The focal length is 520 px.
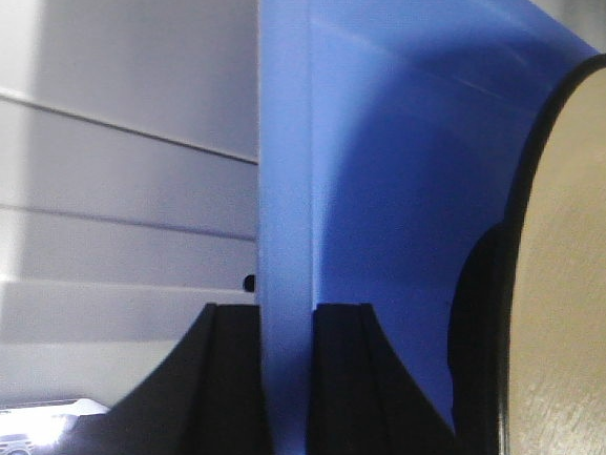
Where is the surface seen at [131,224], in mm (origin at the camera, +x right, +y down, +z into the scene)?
(-69, -1, 207)

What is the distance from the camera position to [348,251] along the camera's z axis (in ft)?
0.584

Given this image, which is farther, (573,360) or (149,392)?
(573,360)

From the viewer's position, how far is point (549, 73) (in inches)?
9.19

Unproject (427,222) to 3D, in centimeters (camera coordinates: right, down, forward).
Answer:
(5.0, -0.2, 20.8)

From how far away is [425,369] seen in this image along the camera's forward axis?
198 millimetres

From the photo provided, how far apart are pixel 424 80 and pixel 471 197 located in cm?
5.6

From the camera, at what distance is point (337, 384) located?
83 millimetres

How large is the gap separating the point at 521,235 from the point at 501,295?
1.8 centimetres

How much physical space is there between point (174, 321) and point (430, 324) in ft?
0.368

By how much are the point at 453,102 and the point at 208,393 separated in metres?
0.176

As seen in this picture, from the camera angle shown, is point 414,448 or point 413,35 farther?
point 413,35

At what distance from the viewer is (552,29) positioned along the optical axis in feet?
0.700

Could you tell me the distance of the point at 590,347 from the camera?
0.209 m

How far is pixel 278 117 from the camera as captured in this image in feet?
0.346

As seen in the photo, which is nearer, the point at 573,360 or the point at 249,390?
the point at 249,390

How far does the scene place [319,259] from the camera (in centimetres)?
17.5

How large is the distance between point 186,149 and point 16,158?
0.066 meters

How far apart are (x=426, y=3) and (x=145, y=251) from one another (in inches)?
5.66

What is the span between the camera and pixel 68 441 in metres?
0.064

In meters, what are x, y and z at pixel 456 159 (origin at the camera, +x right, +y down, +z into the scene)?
(0.065, -0.029, 0.221)
